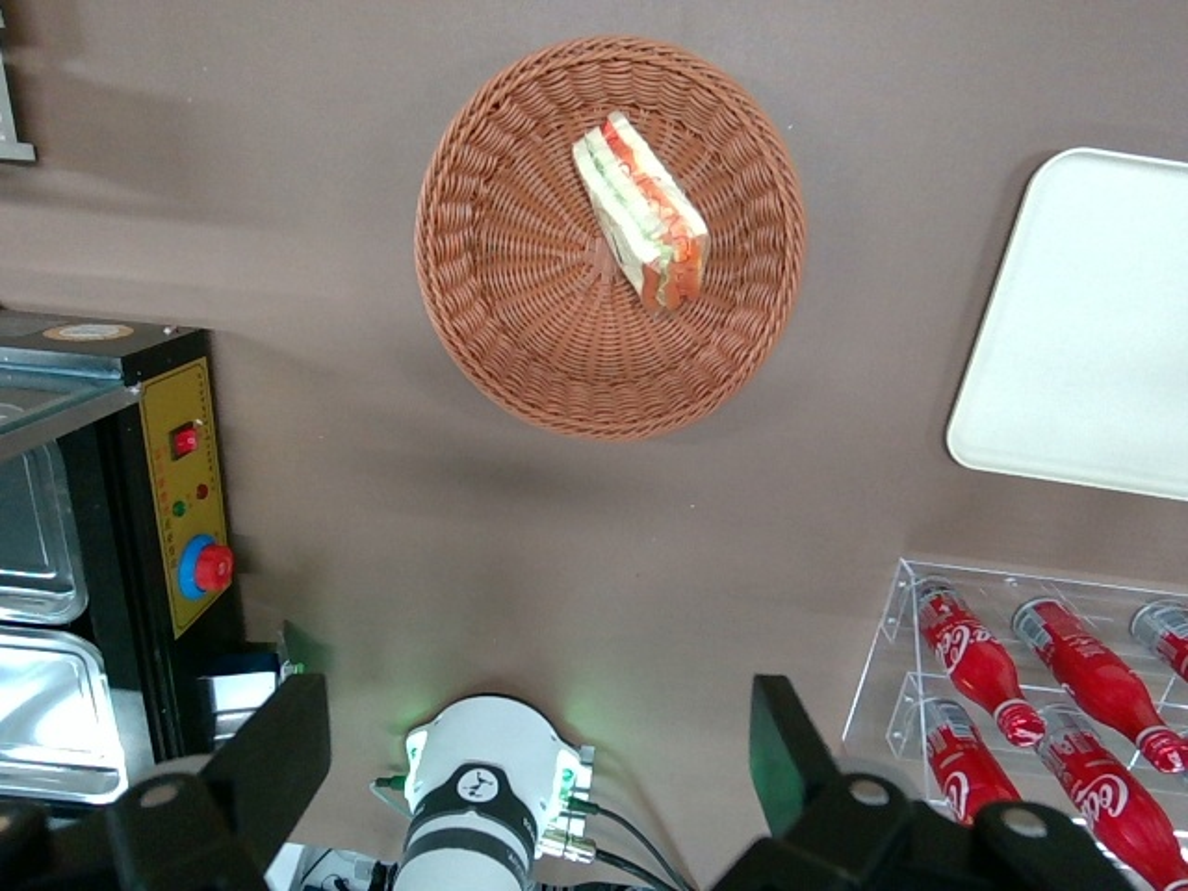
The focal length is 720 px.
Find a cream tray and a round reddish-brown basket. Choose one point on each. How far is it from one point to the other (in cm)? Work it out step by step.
Cream tray: at (1096, 336), depth: about 59.8 cm
Round reddish-brown basket: at (520, 316), depth: about 60.4 cm
Gap in the image plane: about 48.2 cm
Depth gap = 60.4 - 59.8 = 0.6 cm
Straight-line distance = sqrt(gap in the image plane^2 + depth gap^2) = sqrt(48.2^2 + 0.6^2) = 48.2 cm
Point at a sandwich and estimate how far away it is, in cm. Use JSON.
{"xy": [641, 208], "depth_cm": 48.0}
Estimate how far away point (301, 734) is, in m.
0.136
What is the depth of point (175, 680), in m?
0.625
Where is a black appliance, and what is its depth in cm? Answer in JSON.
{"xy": [112, 483], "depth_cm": 53.3}
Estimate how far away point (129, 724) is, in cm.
62.0
